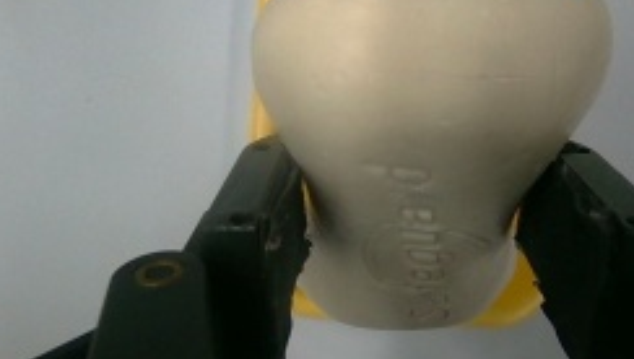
**i need the depth for point (118, 217)
Round it. Reply in plain English.**
The camera is 0.20 m from point (118, 217).

**which one is more distant point (97, 118) or point (185, 290)
Reply in plain English.**
I think point (97, 118).

**Looking at this photo, what's the depth of point (193, 172)? Round it. Reply in plain English.**
Maybe 0.20 m.

**Estimate, in the real 3D scene, the distance from point (185, 290) to point (97, 118). Round it. Reply in plain English.**
roughly 0.15 m

**How far from the camera would you say point (450, 277) is? Round it. Reply in plain English.**
I'd estimate 0.09 m.

